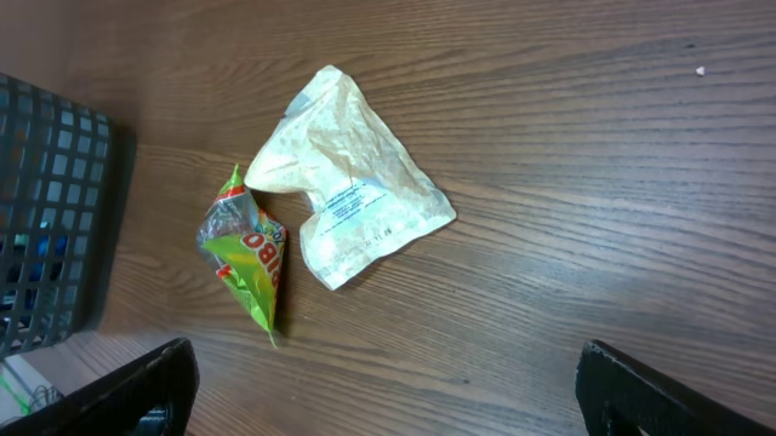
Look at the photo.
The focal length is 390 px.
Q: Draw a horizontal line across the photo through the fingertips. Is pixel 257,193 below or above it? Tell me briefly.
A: Pixel 257,193 appears above the fingertips in the photo.
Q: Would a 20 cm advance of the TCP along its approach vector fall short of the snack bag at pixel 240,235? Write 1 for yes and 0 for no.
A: 1
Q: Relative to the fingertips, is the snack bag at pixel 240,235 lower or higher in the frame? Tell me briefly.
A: In the frame, the snack bag at pixel 240,235 appears higher than the fingertips.
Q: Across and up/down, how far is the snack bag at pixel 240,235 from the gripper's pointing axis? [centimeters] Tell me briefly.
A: The gripper should go 15 cm left and 11 cm down.
